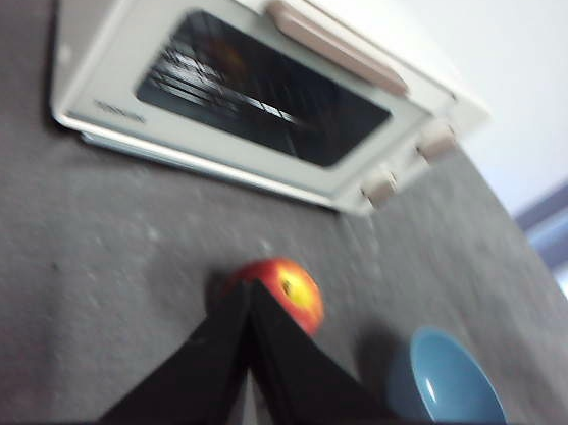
Prompt: Gripper frame: the apple's up/down offset from the tool axis?
Response: Offset is 12.3 centimetres down.

Prompt: What would it take, sideways and vertically, for the arm to point at the bowl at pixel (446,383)?
Response: Correction is 19.1 centimetres right and 27.4 centimetres down.

Prompt: How far forward is the bowl, measured from the fingertips along where the gripper points?
Response: Close to 25.2 centimetres.

Prompt: Tell me the along-axis distance from the gripper's tips to the apple.
Response: Estimated 18.2 centimetres.

